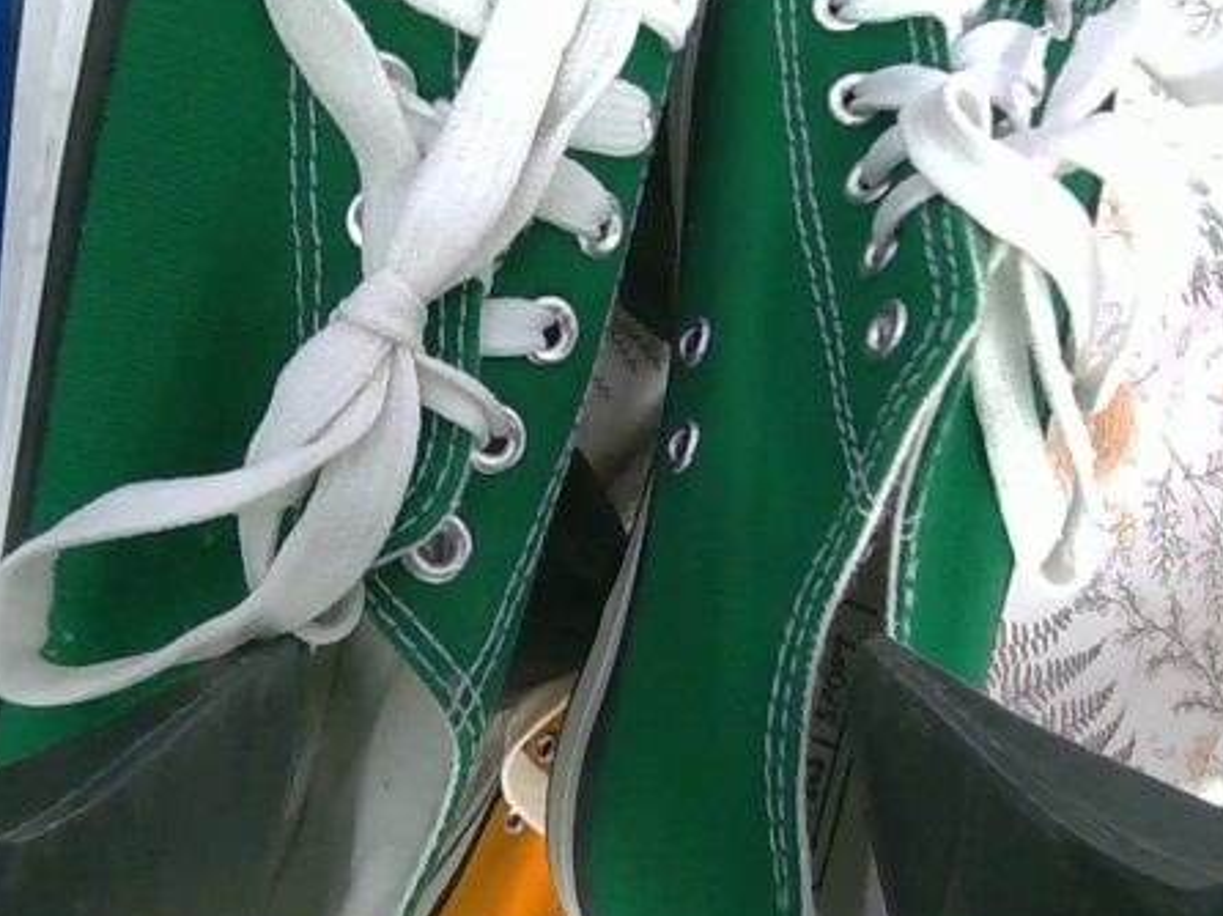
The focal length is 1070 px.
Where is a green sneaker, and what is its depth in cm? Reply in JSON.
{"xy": [917, 53], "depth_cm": 16.9}
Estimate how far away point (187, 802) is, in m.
0.106
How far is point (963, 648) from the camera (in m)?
0.170
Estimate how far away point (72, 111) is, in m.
0.129
